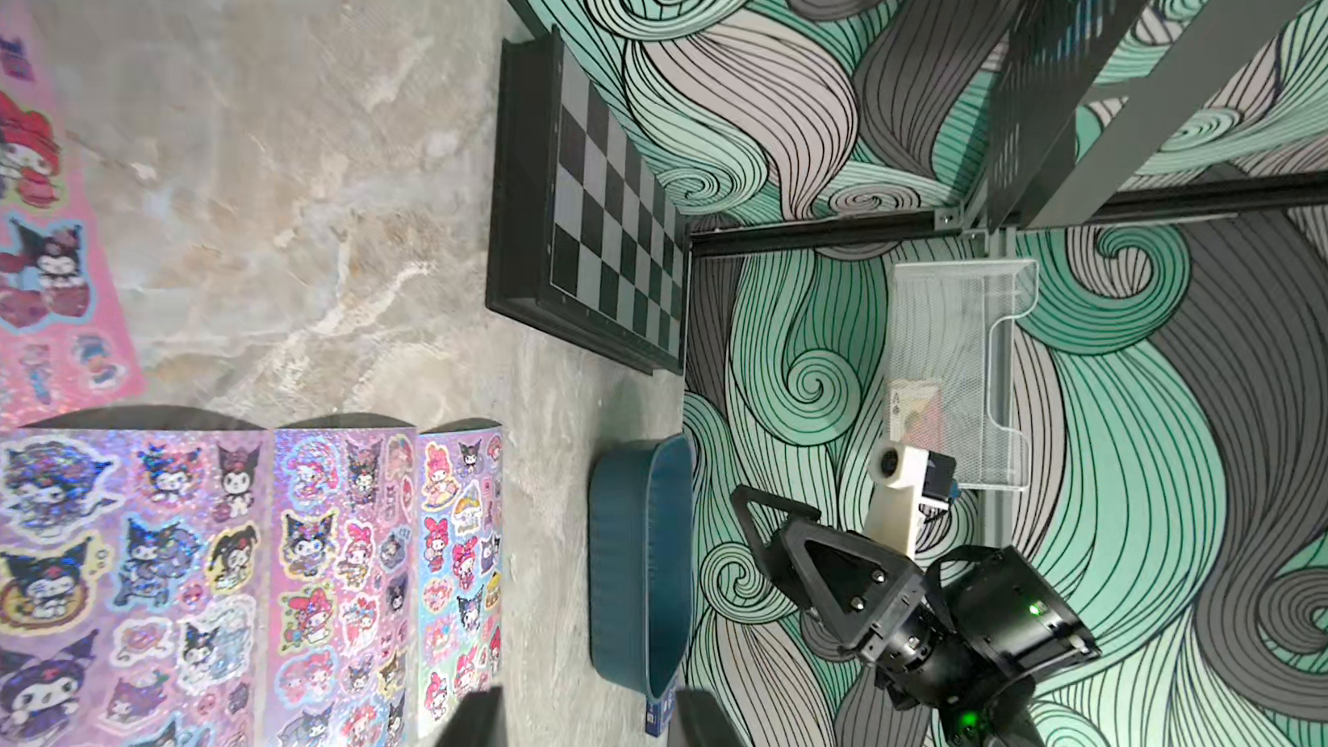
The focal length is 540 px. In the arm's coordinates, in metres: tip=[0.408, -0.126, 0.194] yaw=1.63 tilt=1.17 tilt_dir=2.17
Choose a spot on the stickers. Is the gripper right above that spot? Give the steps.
Stickers: at (118, 623)
Spot straight below the gripper: (79, 578)
Gap right in the picture ≈ 0.011 m
Gap up in the picture ≈ -0.018 m
Picture right, in the arm's axes = (cos(yaw), sin(yaw)) = (cos(1.63), sin(1.63)) = (-0.059, 0.998)
Picture up, in the arm's axes = (-sin(yaw), cos(yaw)) = (-0.998, -0.059)
Move = gap right · picture right + gap up · picture up = 0.011 · (-0.059, 0.998) + (-0.018) · (-0.998, -0.059) = (0.017, 0.012) m
Target = tip + move = (0.408, -0.126) + (0.017, 0.012) = (0.425, -0.114) m
Distance to move = √(0.017² + 0.012²) = 0.021 m
Lined up (within 0.02 m)? 0.021 ≥ 0.02, so no
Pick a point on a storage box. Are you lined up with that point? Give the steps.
Storage box: at (623, 563)
Spot straight below the gripper: (79, 578)
Gap right in the picture ≈ 0.384 m
Gap up in the picture ≈ -0.079 m, after correcting for the viewing angle (in raw pixels, the point is above the landing spot)
Picture right, in the arm's axes = (cos(yaw), sin(yaw)) = (cos(1.63), sin(1.63)) = (-0.059, 0.998)
Picture up, in the arm's axes = (-sin(yaw), cos(yaw)) = (-0.998, -0.059)
Move = gap right · picture right + gap up · picture up = 0.384 · (-0.059, 0.998) + (-0.079) · (-0.998, -0.059) = (0.056, 0.388) m
Target = tip + move = (0.408, -0.126) + (0.056, 0.388) = (0.464, 0.262) m
Distance to move = √(0.056² + 0.388²) = 0.392 m
Lined up (within 0.02 m)? 0.392 ≥ 0.02, so no
